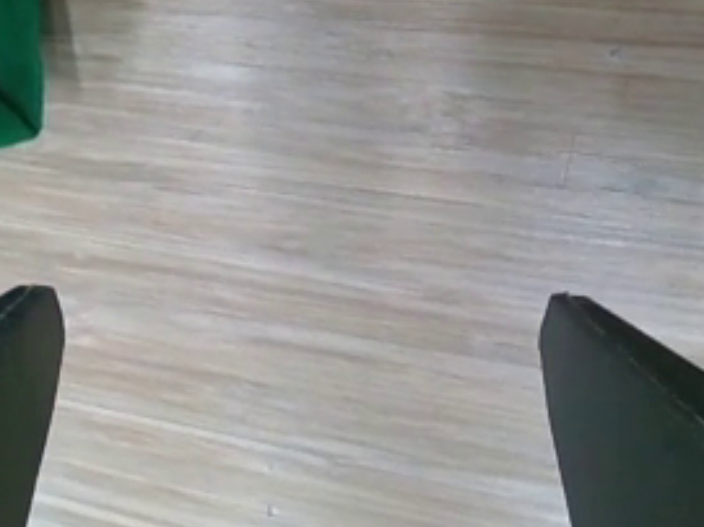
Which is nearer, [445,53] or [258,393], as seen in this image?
[445,53]

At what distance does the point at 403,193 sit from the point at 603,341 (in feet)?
0.276

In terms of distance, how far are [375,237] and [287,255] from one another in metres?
0.021

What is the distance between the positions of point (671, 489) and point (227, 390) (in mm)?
154

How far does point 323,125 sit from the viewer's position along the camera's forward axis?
20.0 centimetres

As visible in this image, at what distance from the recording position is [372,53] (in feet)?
0.622

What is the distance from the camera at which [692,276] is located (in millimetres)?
189

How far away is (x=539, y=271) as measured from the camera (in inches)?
7.84

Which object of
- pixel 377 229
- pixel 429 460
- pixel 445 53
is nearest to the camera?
pixel 445 53

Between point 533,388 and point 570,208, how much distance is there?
4.1 cm

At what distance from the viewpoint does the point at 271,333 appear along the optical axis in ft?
0.749

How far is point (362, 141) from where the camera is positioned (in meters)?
0.199

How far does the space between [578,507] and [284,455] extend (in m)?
0.120

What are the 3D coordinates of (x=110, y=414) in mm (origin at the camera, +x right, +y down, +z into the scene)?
(-61, 38, 258)

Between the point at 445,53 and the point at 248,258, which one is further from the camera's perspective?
the point at 248,258

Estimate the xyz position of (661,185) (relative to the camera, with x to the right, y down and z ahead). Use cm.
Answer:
(5.5, -1.4, 18.3)

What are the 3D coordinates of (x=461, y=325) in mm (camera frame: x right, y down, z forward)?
(22, 12, 211)

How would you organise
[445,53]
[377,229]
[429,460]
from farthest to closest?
1. [429,460]
2. [377,229]
3. [445,53]

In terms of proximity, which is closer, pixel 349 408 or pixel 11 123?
pixel 11 123

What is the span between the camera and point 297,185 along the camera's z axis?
208mm

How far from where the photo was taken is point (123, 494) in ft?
0.887

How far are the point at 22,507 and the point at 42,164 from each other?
112 millimetres

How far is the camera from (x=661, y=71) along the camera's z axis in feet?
0.571
